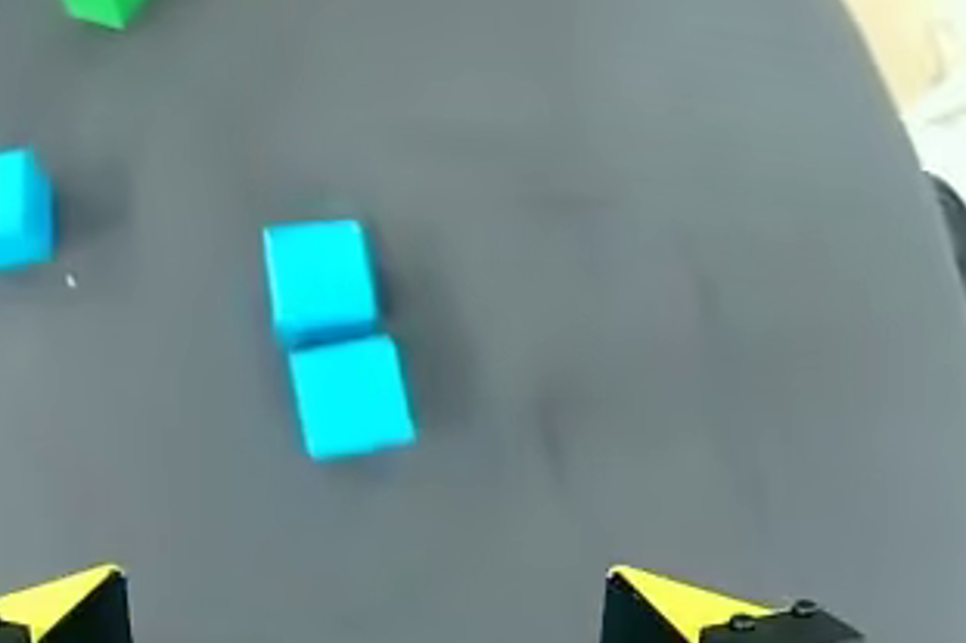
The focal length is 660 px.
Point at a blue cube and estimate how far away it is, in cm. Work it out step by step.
Location: (352, 402)
Edge pixels: (340, 342), (362, 452)
Size in the image = sqrt((362 - 340)^2 + (452 - 342)^2) = 112 px
True size ≈ 3.2 cm
Distance from the camera = focal length * true size / size in the image = 660 * 3.2 / 112 = 18.9 cm
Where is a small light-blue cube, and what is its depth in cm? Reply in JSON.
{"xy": [1, 191], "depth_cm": 18.6}
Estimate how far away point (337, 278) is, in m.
0.20
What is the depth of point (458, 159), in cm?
24.3
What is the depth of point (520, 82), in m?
0.26
